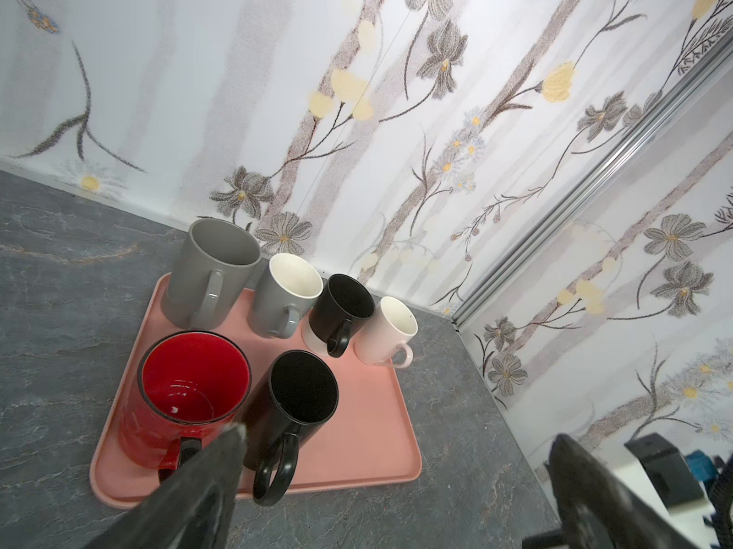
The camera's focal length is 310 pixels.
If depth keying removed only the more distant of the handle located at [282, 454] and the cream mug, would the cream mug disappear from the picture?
yes
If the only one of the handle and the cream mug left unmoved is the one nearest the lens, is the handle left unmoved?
yes
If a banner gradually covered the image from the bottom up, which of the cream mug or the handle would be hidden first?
the handle
